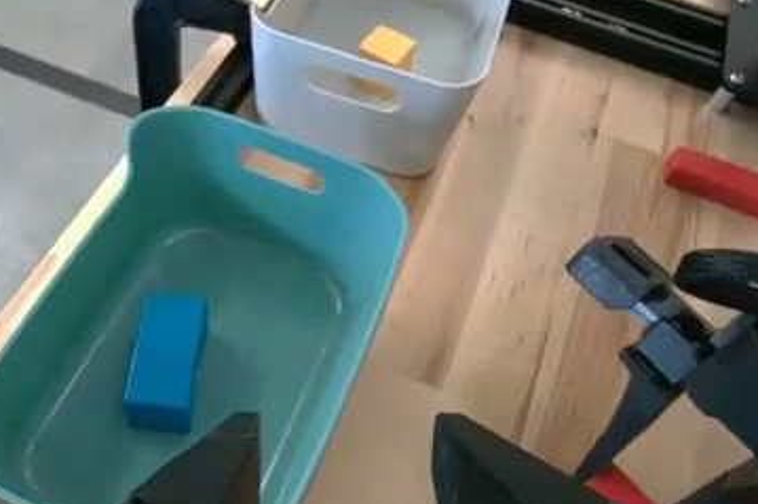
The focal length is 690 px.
From the fingertips, the distance to the blue block comes to 217 millimeters.
